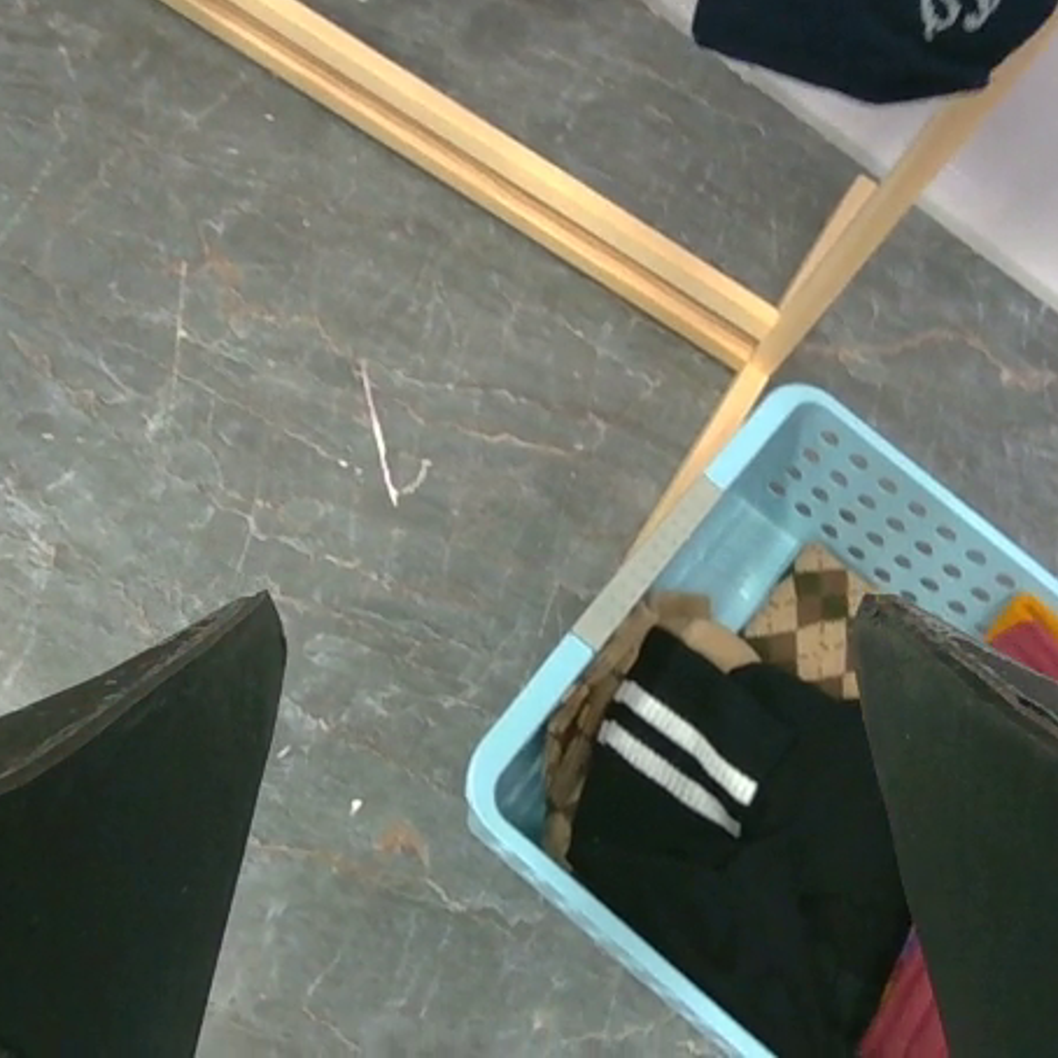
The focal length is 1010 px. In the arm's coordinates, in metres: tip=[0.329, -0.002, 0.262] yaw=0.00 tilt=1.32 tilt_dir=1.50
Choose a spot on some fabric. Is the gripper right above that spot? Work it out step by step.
Fabric: pixel (730, 847)
Spot straight below the gripper: (391, 819)
Gap right in the image ≈ 0.114 m
Gap up in the image ≈ -0.011 m
Image right, in the arm's axes = (cos(yaw), sin(yaw)) = (cos(0.00), sin(0.00)) = (1.000, 0.000)
Image up, in the arm's axes = (-sin(yaw), cos(yaw)) = (0.000, 1.000)
Move = gap right * image right + gap up * image up = 0.114 * (1.000, 0.000) + (-0.011) * (0.000, 1.000) = (0.114, -0.011) m
Target = tip + move = (0.329, -0.002) + (0.114, -0.011) = (0.443, -0.013) m
Distance to move = sqrt(0.114^2 + (-0.011)^2) = 0.115 m
Lined up (within 0.02 m)? 0.115 >= 0.02, so no
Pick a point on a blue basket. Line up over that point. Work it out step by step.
Blue basket: pixel (805, 481)
Spot straight below the gripper: (391, 819)
Gap right in the image ≈ 0.159 m
Gap up in the image ≈ 0.138 m
Image right, in the arm's axes = (cos(yaw), sin(yaw)) = (cos(0.00), sin(0.00)) = (1.000, 0.000)
Image up, in the arm's axes = (-sin(yaw), cos(yaw)) = (0.000, 1.000)
Move = gap right * image right + gap up * image up = 0.159 * (1.000, 0.000) + 0.138 * (0.000, 1.000) = (0.159, 0.138) m
Target = tip + move = (0.329, -0.002) + (0.159, 0.138) = (0.488, 0.136) m
Distance to move = sqrt(0.159^2 + 0.138^2) = 0.211 m
Lined up already (within 0.02 m)? 0.211 >= 0.02, so no
